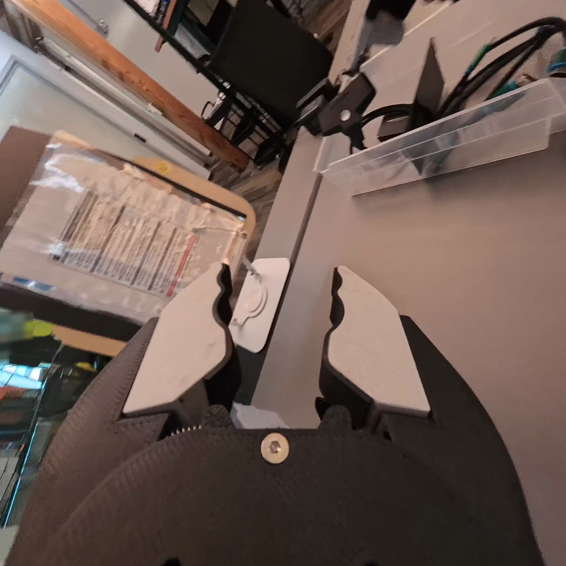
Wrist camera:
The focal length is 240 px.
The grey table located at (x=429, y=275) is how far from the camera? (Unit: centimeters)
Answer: Close to 31.9 centimeters.
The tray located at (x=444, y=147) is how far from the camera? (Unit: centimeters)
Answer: Close to 30.5 centimeters.
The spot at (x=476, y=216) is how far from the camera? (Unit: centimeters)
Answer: Close to 30.3 centimeters.
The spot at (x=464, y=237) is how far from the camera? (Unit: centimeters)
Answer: Close to 30.5 centimeters.
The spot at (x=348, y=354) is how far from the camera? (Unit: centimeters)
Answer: Close to 7.6 centimeters.
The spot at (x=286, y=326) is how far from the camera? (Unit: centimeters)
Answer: Close to 48.0 centimeters.
